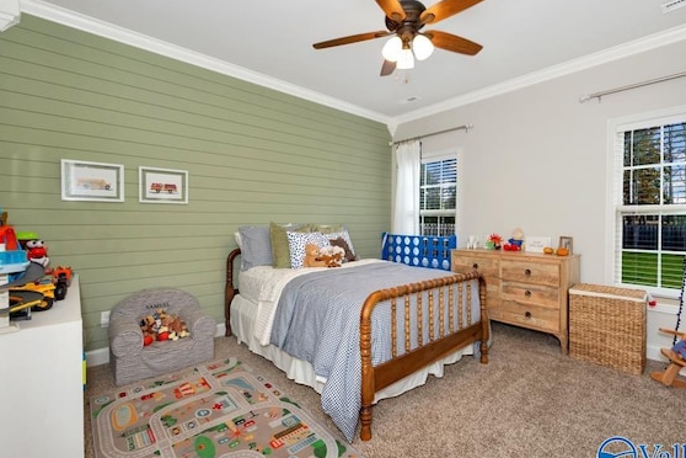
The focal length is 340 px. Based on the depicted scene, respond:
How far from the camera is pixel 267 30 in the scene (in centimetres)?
288

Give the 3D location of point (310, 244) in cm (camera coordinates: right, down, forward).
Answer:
(-32, 16, 341)

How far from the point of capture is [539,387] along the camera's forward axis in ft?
8.00

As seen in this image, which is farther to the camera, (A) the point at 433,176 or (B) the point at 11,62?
(A) the point at 433,176

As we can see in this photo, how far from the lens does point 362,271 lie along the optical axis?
307 centimetres

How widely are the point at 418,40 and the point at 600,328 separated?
108 inches

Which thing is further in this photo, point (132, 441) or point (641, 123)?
point (641, 123)

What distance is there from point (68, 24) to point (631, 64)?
15.8ft

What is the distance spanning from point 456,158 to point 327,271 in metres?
2.47

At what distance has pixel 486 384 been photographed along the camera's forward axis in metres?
2.48

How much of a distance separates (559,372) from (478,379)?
2.39 ft

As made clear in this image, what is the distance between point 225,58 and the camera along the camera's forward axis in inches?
135

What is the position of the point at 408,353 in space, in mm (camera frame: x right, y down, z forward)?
(440, 829, 2213)

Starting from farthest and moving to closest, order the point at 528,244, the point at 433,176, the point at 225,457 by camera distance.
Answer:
the point at 433,176 → the point at 528,244 → the point at 225,457

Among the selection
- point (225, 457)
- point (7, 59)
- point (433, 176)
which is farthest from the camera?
point (433, 176)

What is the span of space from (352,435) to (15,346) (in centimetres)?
154

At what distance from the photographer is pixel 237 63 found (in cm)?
352

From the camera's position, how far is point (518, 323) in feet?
10.5

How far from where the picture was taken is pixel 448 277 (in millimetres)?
2588

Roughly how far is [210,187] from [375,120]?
105 inches

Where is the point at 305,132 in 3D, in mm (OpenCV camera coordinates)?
(-462, -1205, 4216)

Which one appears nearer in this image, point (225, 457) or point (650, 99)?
point (225, 457)

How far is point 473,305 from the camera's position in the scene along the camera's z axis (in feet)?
9.13
